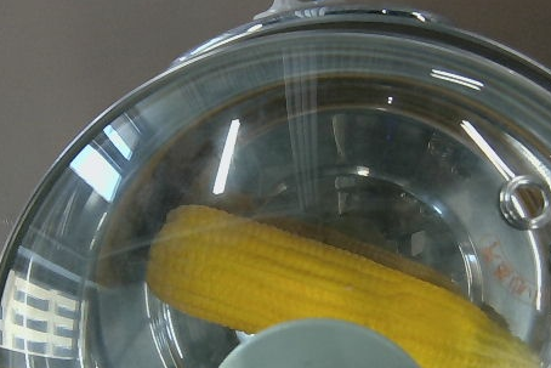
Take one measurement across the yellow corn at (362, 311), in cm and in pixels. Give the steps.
Real size ≈ 17.4 cm
Opposite edges: (151, 246), (538, 366)
Apparent size = √((538 - 151)² + (366 - 246)²) = 405 px
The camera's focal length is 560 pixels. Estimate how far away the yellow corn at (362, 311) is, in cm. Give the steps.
Depth = focal length × real size / apparent size = 560 × 17.4 / 405 = 24.1 cm
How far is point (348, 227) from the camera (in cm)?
27.3
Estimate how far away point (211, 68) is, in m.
0.20
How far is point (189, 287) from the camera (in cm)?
24.3
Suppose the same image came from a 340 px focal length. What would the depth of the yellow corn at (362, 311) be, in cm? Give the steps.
Depth = focal length × real size / apparent size = 340 × 17.4 / 405 = 14.6 cm
